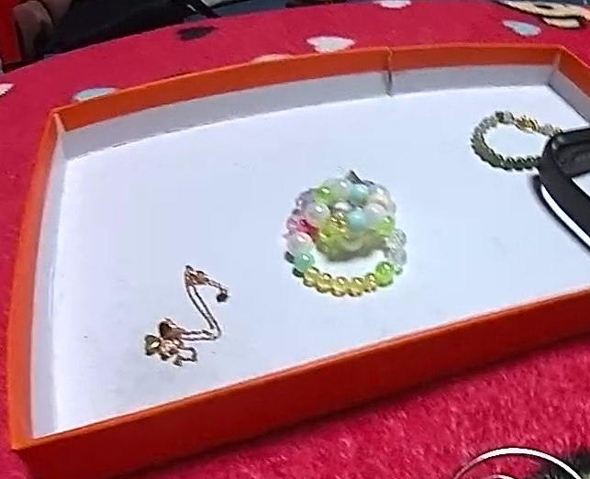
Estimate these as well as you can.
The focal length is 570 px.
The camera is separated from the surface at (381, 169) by 26.1cm.
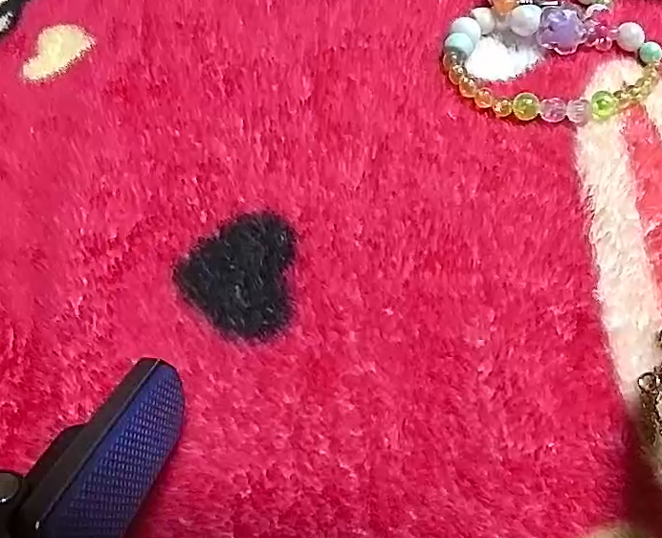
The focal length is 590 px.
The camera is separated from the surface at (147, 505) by 11.8cm.
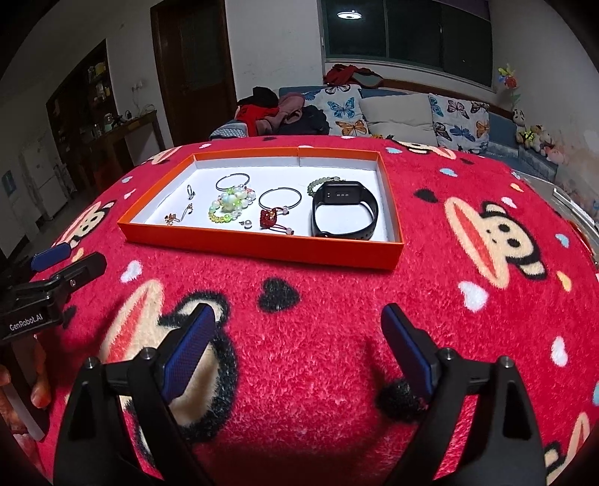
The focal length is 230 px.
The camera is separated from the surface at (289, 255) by 18.2cm.
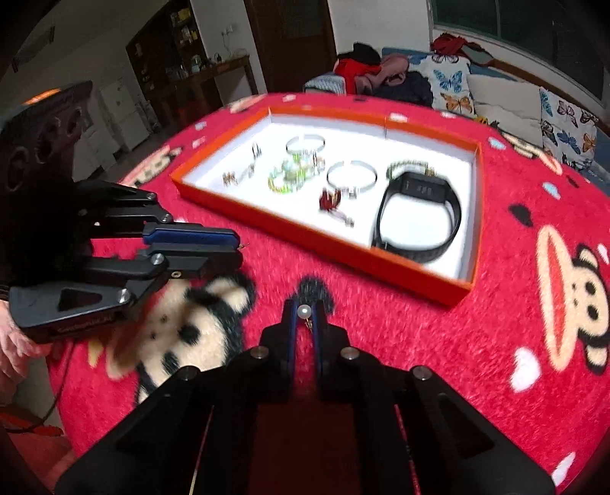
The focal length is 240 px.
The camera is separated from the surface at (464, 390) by 9.4cm.
